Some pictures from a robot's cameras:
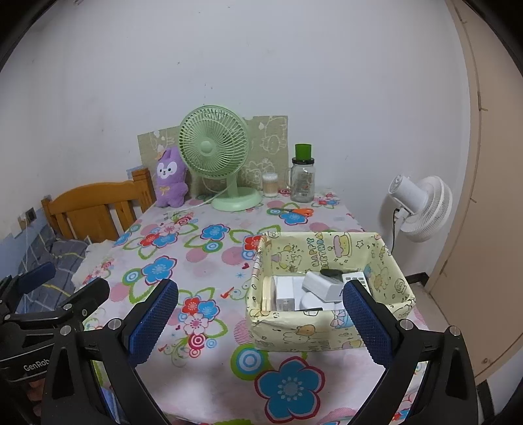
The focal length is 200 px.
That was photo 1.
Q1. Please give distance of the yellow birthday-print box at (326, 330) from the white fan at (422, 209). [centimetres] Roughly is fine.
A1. 70

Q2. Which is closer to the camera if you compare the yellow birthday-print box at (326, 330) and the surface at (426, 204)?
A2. yellow birthday-print box at (326, 330)

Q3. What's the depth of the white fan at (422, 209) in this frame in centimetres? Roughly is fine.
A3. 58

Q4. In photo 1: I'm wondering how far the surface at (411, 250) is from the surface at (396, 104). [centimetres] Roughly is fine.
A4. 83

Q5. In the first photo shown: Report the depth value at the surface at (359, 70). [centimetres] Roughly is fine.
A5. 53

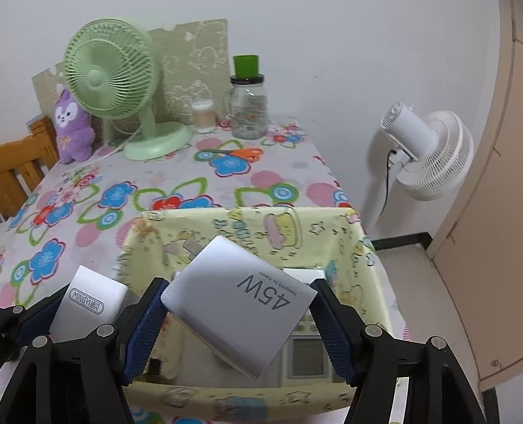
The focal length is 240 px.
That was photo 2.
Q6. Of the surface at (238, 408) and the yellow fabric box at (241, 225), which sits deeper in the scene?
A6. yellow fabric box at (241, 225)

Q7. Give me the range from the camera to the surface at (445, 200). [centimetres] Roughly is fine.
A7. 95

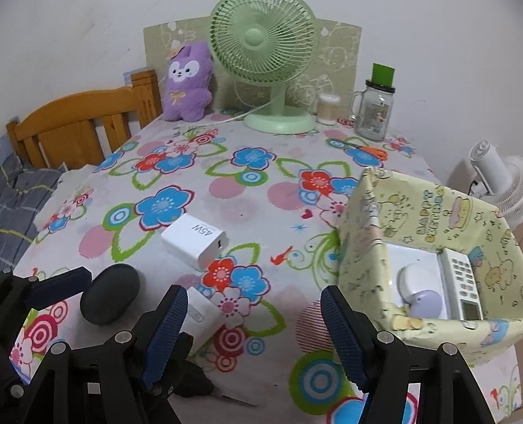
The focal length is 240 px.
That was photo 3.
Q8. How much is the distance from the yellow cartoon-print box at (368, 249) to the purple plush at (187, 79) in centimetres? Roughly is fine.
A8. 56

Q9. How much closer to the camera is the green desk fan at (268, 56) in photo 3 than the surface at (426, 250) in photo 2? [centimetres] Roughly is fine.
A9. 78

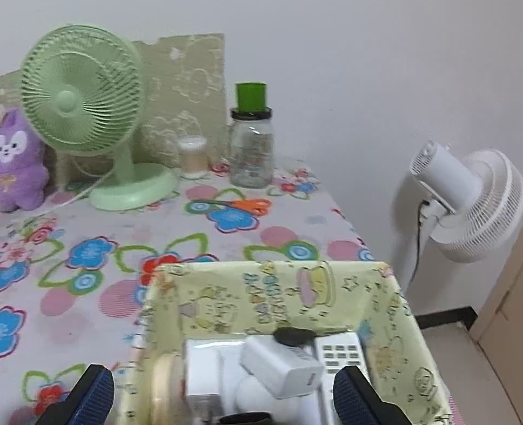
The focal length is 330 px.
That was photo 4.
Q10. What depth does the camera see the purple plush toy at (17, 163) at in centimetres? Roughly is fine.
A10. 52

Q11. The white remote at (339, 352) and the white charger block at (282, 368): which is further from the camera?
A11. white remote

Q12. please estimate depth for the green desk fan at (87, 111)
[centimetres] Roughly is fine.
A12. 41

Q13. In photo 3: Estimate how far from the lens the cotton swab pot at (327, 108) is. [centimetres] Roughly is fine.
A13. 54

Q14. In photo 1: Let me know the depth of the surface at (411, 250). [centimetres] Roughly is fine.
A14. 95

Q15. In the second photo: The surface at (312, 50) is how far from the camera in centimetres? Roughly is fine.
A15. 51

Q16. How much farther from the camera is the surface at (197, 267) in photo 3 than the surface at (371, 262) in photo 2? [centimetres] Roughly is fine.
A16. 6

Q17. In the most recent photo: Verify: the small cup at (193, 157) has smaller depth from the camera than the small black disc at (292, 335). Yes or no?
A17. no

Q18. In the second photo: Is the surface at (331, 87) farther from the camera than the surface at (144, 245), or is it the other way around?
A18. surface at (331, 87)

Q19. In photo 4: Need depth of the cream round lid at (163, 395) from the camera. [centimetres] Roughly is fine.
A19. 18

